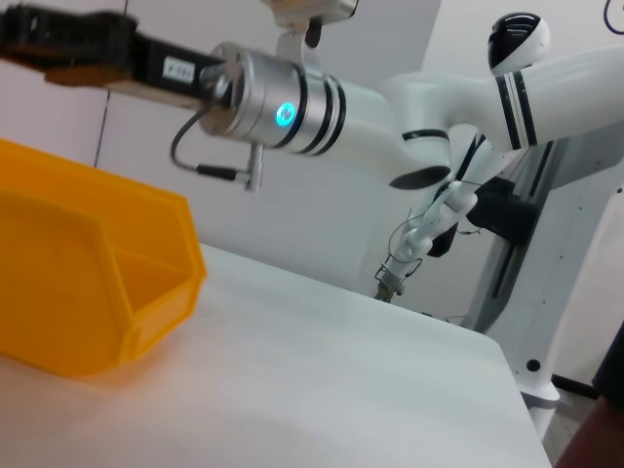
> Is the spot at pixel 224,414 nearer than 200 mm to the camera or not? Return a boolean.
false
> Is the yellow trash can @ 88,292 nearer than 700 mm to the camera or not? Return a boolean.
true
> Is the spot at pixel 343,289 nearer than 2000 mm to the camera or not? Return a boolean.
true
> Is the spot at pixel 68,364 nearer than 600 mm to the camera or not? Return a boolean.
true
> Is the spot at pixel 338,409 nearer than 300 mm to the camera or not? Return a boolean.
false
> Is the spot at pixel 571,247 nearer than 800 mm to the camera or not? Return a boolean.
false
